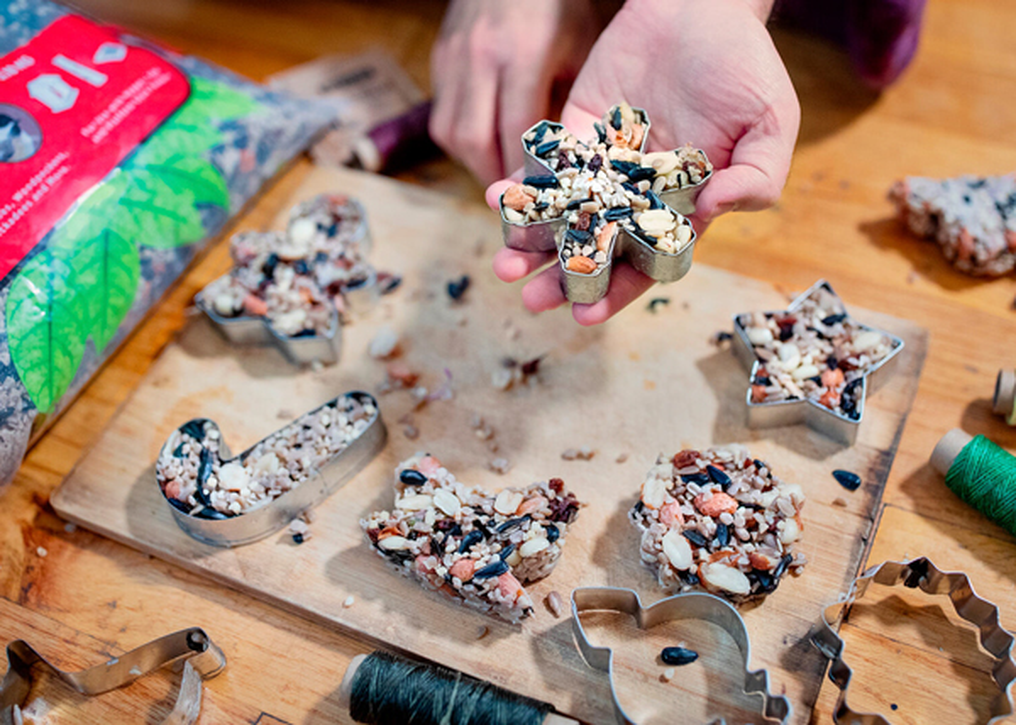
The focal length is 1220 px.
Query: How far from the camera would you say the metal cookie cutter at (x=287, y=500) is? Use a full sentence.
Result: The metal cookie cutter at (x=287, y=500) is at a depth of 398 millimeters.
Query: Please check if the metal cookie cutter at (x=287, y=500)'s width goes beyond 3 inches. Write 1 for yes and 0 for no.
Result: 0
